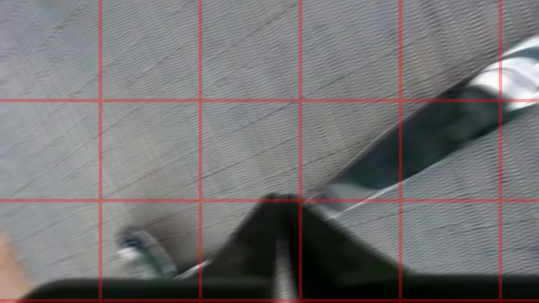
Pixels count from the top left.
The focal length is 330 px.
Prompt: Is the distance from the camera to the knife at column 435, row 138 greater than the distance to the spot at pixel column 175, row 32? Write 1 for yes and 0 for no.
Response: 0

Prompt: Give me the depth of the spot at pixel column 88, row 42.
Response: 15.5cm

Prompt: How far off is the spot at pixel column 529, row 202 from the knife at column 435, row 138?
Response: 3.4cm

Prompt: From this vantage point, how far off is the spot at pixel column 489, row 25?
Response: 9.9cm

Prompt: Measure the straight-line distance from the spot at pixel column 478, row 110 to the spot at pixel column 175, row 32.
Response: 11.7cm

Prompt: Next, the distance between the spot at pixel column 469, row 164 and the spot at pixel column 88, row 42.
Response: 17.1cm

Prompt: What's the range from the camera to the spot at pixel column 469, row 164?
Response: 11.1cm

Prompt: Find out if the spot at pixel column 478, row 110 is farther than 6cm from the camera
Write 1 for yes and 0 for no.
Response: 1

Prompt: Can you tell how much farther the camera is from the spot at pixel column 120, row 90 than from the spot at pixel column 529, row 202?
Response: 4.8cm

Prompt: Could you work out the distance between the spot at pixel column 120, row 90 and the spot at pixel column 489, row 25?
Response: 14.8cm

